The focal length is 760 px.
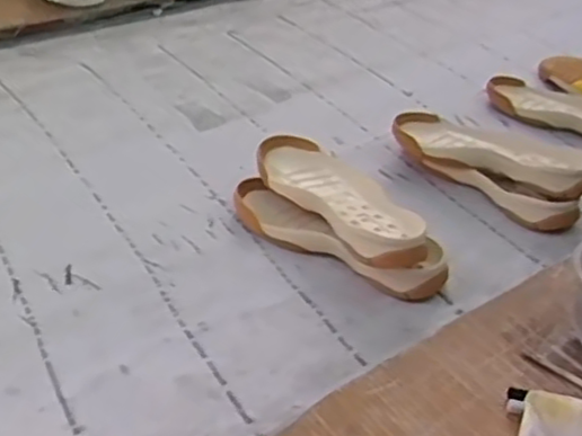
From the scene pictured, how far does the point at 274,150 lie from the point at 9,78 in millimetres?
442

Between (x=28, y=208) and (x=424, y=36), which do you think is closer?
(x=28, y=208)

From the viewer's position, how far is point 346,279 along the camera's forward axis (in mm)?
793

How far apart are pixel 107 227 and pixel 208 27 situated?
0.553m

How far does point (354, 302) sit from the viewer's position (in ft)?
2.514

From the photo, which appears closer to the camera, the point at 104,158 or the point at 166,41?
the point at 104,158

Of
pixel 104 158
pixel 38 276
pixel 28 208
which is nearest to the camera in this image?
pixel 38 276

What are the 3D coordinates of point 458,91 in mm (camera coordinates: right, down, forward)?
(250, -189, 1147)

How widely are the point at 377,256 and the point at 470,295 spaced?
0.390ft

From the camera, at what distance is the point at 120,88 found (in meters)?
1.095

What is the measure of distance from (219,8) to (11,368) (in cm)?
83.6

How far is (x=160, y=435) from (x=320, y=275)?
25.4 centimetres

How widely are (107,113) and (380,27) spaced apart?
0.544 m

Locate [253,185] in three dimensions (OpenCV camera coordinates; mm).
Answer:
(-44, -38, 874)

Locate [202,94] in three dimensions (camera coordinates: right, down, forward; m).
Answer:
(-0.128, -0.179, 1.093)

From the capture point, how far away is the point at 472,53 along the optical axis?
4.206 feet

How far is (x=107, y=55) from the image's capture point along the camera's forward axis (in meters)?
1.172

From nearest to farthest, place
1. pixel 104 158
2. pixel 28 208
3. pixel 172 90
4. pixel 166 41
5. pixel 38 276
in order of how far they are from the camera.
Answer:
pixel 38 276 < pixel 28 208 < pixel 104 158 < pixel 172 90 < pixel 166 41

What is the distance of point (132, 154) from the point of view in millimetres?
953

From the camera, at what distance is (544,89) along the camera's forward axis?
1169 millimetres

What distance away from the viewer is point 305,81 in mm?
1151

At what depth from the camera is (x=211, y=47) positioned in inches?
47.84

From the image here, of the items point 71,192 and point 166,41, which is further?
point 166,41
